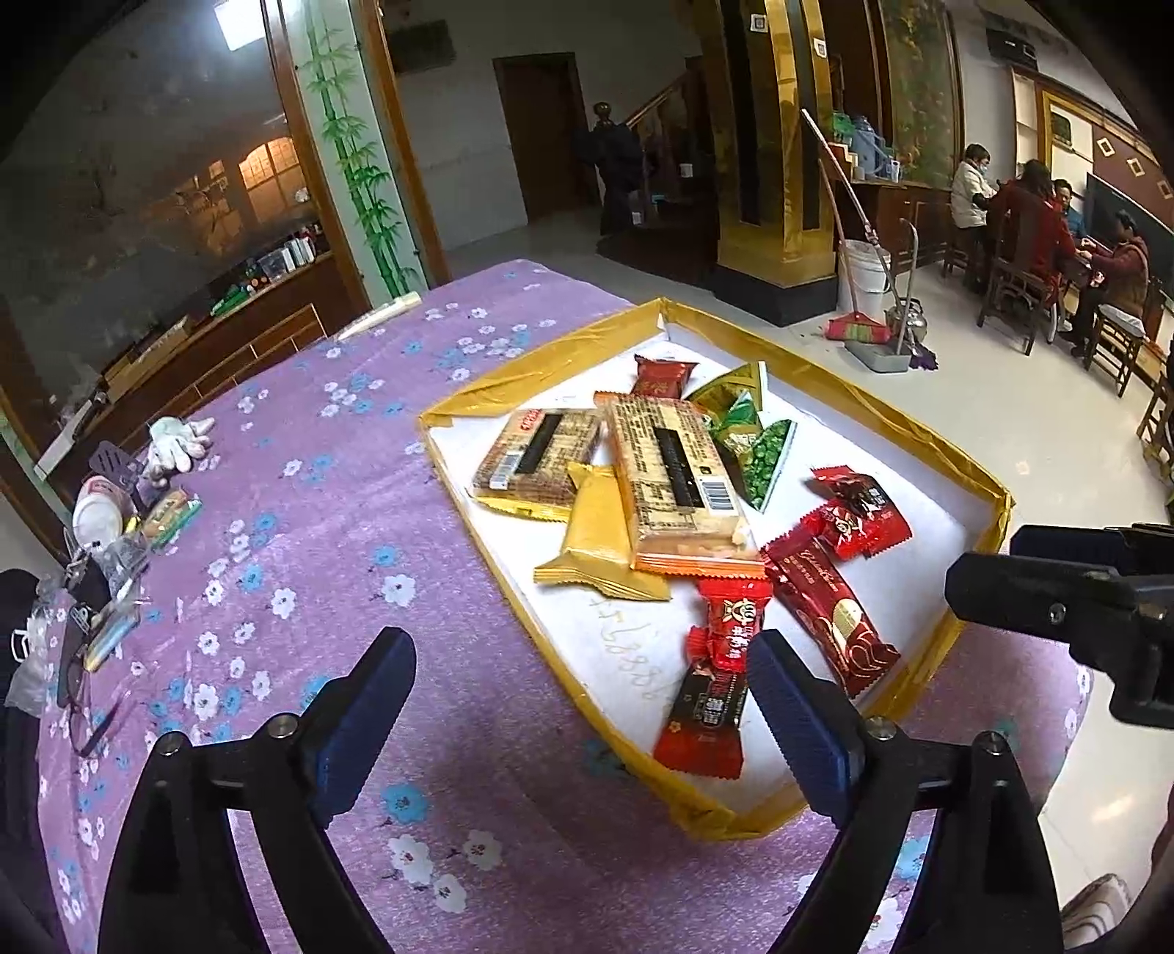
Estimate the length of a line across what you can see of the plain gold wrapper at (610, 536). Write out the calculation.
Actual size: about 5.5 cm
Endpoints: (600, 593), (620, 488)
Size in pixels = sqrt((620 - 600)^2 + (593 - 488)^2) = 107 px
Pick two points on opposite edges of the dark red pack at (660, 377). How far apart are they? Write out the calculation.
Actual size: about 3.6 cm
Endpoints: (636, 375), (688, 381)
Size in pixels = sqrt((688 - 636)^2 + (381 - 375)^2) = 52 px
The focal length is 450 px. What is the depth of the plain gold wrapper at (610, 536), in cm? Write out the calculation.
Depth = focal length * actual size / size in pixels = 450 * 5.5 / 107 = 23.1 cm
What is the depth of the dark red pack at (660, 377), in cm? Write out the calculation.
Depth = focal length * actual size / size in pixels = 450 * 3.6 / 52 = 31.2 cm
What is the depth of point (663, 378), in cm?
29.5
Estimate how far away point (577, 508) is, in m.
0.23
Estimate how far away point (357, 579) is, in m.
0.27
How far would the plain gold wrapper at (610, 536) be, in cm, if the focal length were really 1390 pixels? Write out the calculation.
Depth = focal length * actual size / size in pixels = 1390 * 5.5 / 107 = 71.4 cm
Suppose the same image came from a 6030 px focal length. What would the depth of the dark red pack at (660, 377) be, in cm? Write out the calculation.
Depth = focal length * actual size / size in pixels = 6030 * 3.6 / 52 = 417.5 cm
